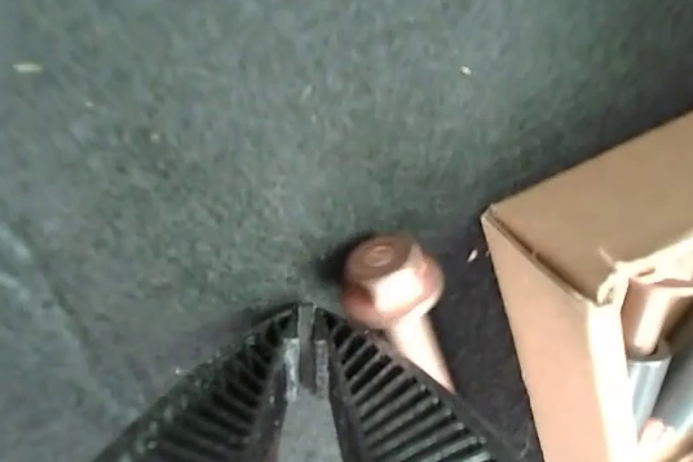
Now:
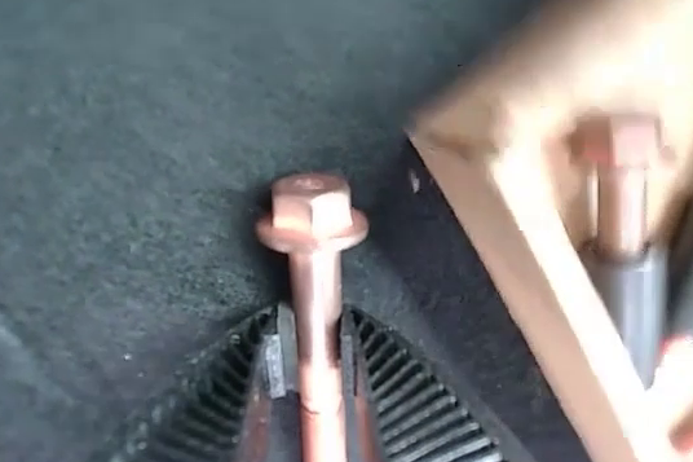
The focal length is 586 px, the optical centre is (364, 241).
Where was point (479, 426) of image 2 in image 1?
on the gripper
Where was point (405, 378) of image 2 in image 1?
on the gripper
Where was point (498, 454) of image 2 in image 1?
on the gripper
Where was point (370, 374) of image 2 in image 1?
on the gripper
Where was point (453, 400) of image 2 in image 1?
on the gripper
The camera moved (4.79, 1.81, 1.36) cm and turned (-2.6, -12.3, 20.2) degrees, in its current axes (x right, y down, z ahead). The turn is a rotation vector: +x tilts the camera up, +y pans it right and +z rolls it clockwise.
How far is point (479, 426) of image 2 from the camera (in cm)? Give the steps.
Match in image 1: it moves with the camera, so can't triangulate
Depth by eye ≈ 9.3 cm
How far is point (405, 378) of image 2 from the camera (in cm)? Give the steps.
Match in image 1: it moves with the camera, so can't triangulate
Depth by eye ≈ 10.4 cm
